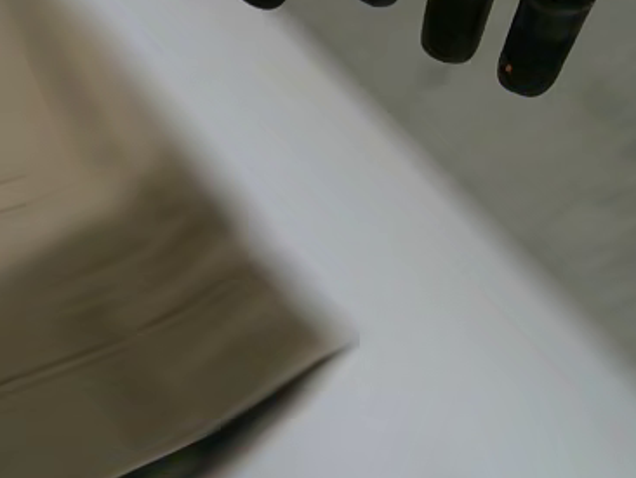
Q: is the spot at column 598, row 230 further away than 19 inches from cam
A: yep
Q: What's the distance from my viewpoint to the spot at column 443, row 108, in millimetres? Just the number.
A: 700
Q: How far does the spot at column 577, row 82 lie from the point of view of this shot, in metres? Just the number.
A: 0.650
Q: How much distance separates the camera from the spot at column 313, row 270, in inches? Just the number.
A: 16.8
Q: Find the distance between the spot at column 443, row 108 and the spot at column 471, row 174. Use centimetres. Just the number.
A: 7.2
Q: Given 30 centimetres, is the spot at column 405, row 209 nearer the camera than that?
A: nope
